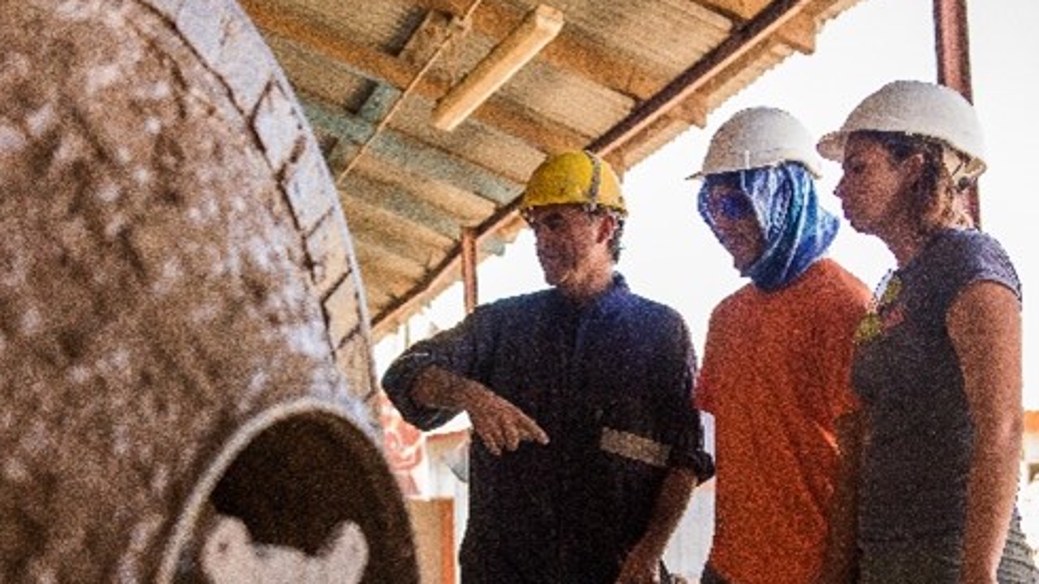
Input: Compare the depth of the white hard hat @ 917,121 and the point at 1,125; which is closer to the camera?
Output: The point at 1,125.
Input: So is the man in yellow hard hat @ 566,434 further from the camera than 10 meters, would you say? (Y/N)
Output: N.
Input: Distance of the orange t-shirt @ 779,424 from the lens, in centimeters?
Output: 411.5 centimeters.
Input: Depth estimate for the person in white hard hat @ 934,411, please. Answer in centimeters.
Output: 362.6 centimeters.
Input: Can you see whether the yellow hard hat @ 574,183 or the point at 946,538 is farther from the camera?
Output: The yellow hard hat @ 574,183.
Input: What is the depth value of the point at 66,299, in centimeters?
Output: 237.8 centimeters.
